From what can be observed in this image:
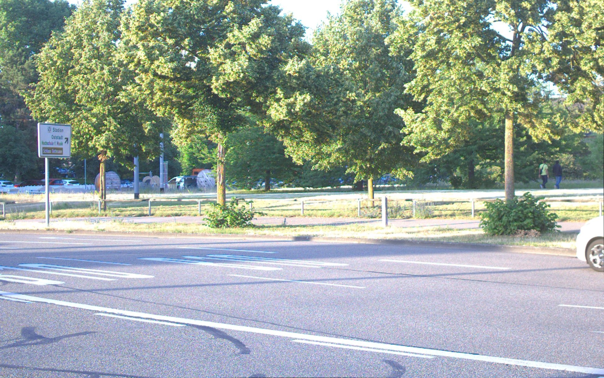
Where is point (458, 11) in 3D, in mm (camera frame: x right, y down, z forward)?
(3640, -3959, 24737)

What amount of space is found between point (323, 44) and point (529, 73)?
14638mm

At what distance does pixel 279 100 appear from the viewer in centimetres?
3224

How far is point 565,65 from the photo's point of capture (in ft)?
82.1

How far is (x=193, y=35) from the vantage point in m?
32.0

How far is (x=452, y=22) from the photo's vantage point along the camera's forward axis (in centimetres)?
2497

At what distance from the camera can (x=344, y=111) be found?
33490 millimetres

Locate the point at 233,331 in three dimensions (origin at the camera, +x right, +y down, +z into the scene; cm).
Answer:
(-67, 146, 1089)

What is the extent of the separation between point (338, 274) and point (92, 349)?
8548 millimetres

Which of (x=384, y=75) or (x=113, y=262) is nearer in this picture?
(x=113, y=262)

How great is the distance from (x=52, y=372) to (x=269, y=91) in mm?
24735

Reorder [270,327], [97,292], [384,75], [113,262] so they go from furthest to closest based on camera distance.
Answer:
[384,75]
[113,262]
[97,292]
[270,327]

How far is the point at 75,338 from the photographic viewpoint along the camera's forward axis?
33.9 ft

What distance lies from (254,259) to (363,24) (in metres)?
20.3

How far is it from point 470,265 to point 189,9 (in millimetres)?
15355

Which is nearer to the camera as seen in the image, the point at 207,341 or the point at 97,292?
the point at 207,341

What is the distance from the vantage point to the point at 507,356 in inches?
373

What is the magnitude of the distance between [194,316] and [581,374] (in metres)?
4.81

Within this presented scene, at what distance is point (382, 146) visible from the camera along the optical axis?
38.1 metres

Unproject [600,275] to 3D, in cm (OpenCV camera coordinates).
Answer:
(500, 149, 1792)

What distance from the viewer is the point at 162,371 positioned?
854 centimetres

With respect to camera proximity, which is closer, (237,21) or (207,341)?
(207,341)

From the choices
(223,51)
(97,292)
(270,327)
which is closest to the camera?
(270,327)
